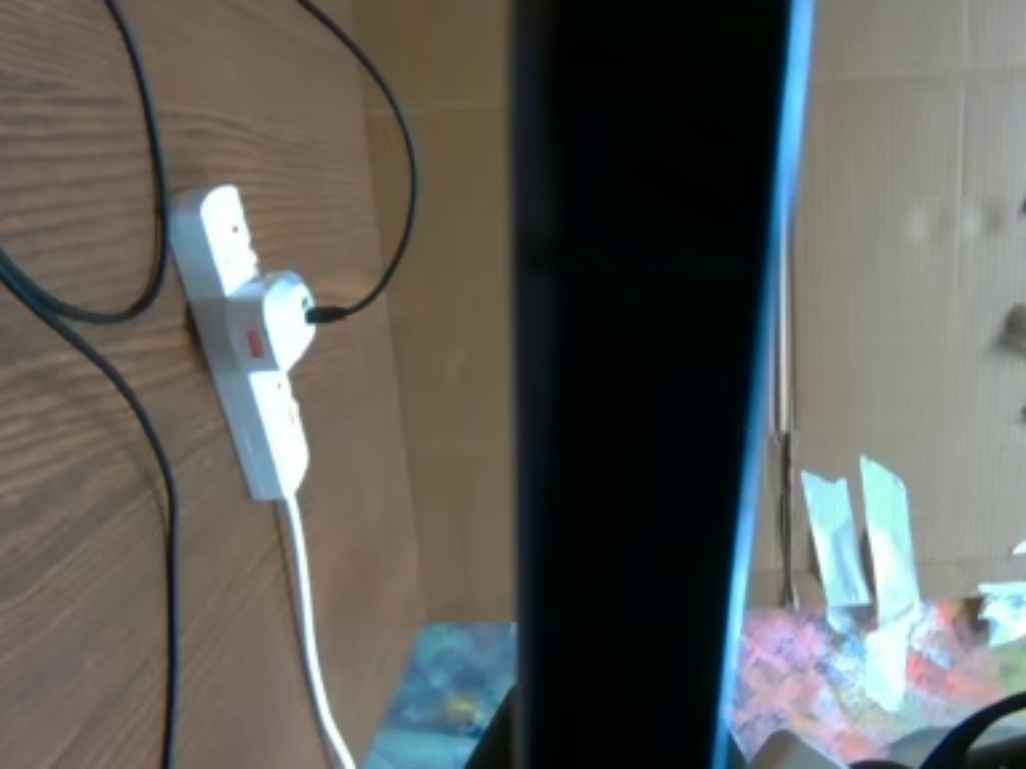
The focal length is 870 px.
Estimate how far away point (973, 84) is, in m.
0.904
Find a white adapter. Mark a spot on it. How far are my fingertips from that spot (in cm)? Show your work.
Where the fingertips would meet: at (565, 727), depth ~ 9.5 cm
White adapter: at (247, 303), depth ~ 50.4 cm
Forward = object depth - fingertip depth = 50.4 - 9.5 = 40.9 cm
Right of the fingertips ~ -19.0 cm
Down from the fingertips ~ -10.2 cm
Distance = sqrt(forward**2 + right**2 + down**2) = sqrt(40.9**2 + (-19.0)**2 + (-10.2)**2) = 46.2 cm
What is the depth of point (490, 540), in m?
1.054
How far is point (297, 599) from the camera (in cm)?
64.9
